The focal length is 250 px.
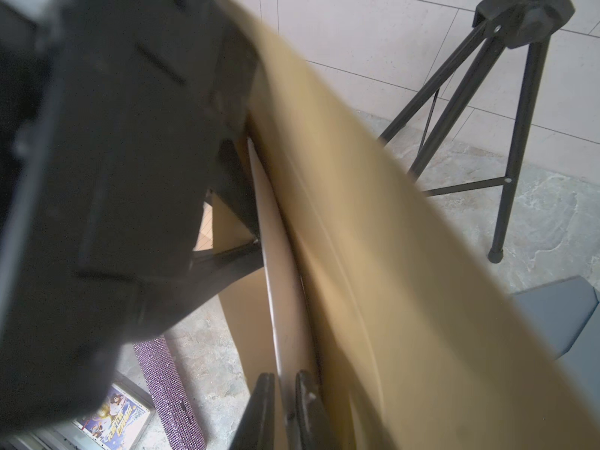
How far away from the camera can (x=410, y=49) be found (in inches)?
18.08

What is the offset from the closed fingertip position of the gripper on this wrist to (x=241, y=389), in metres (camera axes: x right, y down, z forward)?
(-0.079, 0.165, 0.254)

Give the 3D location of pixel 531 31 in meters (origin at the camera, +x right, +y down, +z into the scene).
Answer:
(0.180, -0.140, 0.220)

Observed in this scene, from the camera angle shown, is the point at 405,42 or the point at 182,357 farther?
the point at 405,42

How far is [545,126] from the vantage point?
18.52 inches

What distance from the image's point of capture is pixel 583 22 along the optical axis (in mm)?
365

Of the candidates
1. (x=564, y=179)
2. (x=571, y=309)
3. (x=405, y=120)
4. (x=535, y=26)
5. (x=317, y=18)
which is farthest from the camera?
(x=564, y=179)

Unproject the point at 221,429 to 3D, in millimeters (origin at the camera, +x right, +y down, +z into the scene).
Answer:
(-108, 261, 324)

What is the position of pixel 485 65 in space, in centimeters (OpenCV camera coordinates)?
(18.1, -14.6, 27.1)

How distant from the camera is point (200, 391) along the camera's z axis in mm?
343

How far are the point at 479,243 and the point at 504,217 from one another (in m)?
0.09

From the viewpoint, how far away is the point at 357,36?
0.48 meters

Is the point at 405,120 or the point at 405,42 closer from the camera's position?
the point at 405,120

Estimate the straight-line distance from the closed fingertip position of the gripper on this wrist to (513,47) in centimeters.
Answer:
29.5

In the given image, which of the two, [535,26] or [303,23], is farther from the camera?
[303,23]

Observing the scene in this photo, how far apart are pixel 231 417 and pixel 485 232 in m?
0.49

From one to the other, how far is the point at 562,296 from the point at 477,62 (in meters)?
0.37

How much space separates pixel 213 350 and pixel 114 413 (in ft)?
0.47

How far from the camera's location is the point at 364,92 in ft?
1.80

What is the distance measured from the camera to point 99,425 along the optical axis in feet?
1.00

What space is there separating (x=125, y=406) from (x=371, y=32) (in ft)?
2.18

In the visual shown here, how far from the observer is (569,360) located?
0.37m

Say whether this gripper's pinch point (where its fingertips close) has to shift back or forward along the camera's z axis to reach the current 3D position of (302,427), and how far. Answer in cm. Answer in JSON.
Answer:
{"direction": "back", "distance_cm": 2.6}

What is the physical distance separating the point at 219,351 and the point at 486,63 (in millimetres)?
457

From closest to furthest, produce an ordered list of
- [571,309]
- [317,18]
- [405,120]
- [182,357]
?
[405,120] → [182,357] → [571,309] → [317,18]

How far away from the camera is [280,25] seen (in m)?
0.51

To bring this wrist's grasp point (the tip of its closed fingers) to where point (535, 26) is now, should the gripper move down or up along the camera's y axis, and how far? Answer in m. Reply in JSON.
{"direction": "up", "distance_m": 0.198}
